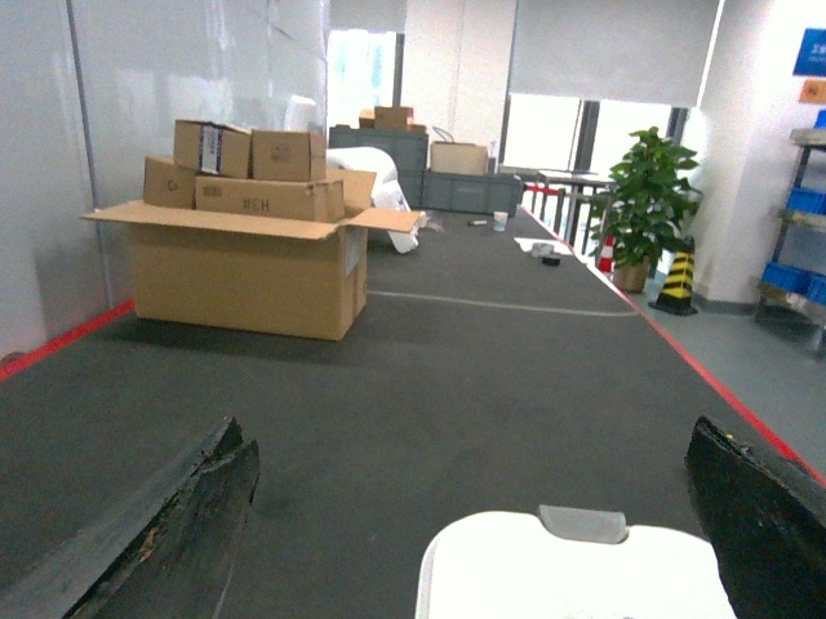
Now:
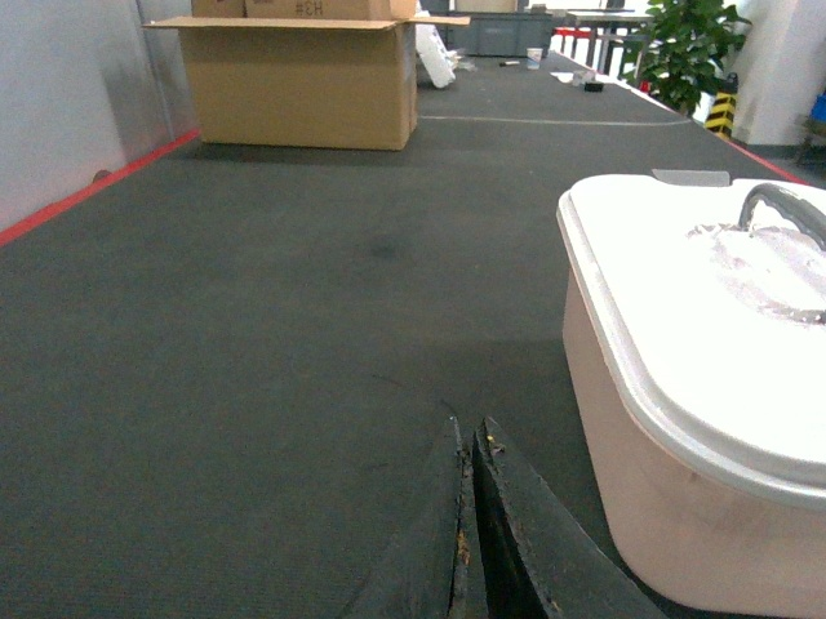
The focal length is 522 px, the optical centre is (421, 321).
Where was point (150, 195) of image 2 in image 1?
[48, 394]
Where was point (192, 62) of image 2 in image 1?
[135, 243]
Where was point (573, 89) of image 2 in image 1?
[532, 262]
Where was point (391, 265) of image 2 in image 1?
[278, 529]
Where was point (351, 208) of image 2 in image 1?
[261, 428]
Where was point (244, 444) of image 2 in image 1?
out of view
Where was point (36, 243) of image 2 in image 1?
out of view
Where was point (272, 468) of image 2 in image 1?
out of view
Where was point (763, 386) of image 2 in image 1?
out of view
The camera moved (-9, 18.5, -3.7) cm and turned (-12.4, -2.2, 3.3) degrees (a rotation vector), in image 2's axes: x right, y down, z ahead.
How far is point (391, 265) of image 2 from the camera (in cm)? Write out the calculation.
In image 1: (278, 529)
Lens distortion: small
Corrected for the turn = (278, 529) rotated by (12.4, 2.2, -3.3) degrees = (315, 412)
Disparity in y = 412 − 265 = 147 px
Pixels from centre = 412 − 321 = 91 px
Depth = (focal length × move down − pixels from centre × move ahead) ÷ disparity = (522 × 18.5 − 91 × (-3.7)) ÷ 147 = (9657 − (-336.7)) ÷ 147 = 9993.7 ÷ 147 = 68.0 cm
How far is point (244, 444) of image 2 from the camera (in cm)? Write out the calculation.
In image 1: out of view, so can't triangulate
Depth ≈ 40.4 cm
